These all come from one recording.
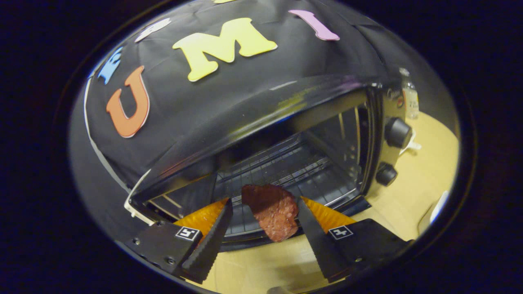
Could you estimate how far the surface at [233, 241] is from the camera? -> The surface at [233, 241] has a depth from the camera of 5.7 inches.
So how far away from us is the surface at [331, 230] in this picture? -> The depth of the surface at [331, 230] is 2.6 inches.
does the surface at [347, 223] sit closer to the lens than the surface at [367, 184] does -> Yes.
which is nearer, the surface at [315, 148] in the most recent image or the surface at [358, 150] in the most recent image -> Between the surface at [315, 148] in the most recent image and the surface at [358, 150] in the most recent image, the one closer to the camera is the surface at [358, 150] in the most recent image.
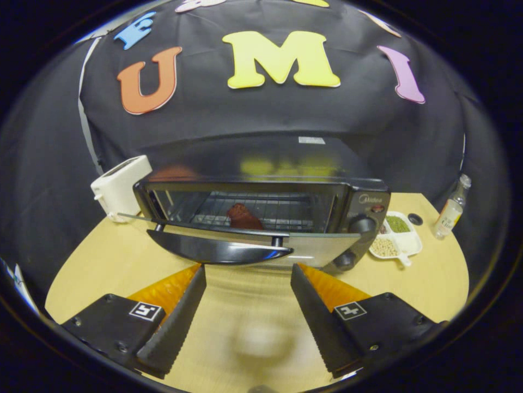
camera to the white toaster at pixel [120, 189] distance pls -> The distance from the camera to the white toaster at pixel [120, 189] is 14.7 inches.
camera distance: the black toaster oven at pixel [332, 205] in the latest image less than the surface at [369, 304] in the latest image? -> No.
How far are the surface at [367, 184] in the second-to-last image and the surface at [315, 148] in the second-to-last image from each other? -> The real-world distance between the surface at [367, 184] in the second-to-last image and the surface at [315, 148] in the second-to-last image is approximately 5.4 inches.
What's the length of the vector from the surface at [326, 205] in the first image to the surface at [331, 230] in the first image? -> The real-world distance between the surface at [326, 205] in the first image and the surface at [331, 230] in the first image is approximately 3.5 inches.
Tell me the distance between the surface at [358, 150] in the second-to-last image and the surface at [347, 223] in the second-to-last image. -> As the crow flies, the surface at [358, 150] in the second-to-last image to the surface at [347, 223] in the second-to-last image is 3.5 inches.
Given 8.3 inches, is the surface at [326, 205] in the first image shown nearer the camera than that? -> Yes.
